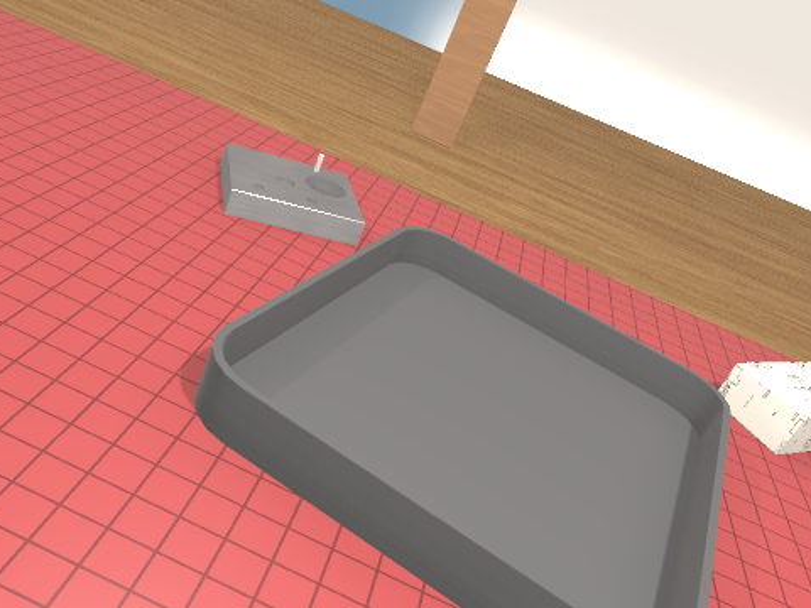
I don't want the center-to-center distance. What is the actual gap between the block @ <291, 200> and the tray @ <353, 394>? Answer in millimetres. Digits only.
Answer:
31
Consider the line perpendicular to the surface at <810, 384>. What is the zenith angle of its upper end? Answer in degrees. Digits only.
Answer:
0
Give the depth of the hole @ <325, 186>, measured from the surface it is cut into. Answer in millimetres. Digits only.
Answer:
10
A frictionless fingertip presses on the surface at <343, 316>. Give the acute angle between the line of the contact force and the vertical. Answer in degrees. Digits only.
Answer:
0
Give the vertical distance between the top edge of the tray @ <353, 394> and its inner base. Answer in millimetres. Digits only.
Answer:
31
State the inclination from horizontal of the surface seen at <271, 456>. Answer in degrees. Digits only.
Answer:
90
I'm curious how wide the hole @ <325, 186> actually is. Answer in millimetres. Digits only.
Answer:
37
